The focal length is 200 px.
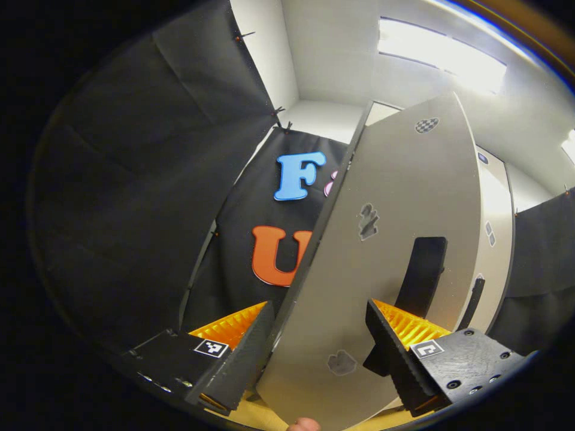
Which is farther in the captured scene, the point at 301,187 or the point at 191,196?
the point at 301,187

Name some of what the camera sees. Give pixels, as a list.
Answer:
- dark handle (424, 269)

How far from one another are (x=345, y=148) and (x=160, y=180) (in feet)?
3.33

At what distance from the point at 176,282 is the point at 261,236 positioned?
534 millimetres

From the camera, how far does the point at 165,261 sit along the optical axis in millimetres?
716

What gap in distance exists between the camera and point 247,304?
874 millimetres

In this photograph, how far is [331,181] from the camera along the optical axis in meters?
1.03

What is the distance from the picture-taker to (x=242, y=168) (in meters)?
1.06

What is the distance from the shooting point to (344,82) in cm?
164.4

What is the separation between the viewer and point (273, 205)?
1.04 m

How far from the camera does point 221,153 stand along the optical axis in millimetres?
848

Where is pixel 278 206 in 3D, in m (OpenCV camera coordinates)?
(-0.048, -0.057, 1.034)

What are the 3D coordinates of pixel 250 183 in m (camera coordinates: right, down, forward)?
(-0.217, -0.204, 1.063)

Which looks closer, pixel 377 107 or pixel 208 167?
pixel 377 107

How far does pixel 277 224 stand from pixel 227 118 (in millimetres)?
663

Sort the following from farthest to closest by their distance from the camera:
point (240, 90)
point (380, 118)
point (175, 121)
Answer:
point (240, 90), point (175, 121), point (380, 118)

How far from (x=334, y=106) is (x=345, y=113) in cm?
21.3

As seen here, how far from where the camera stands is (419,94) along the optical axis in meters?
1.31
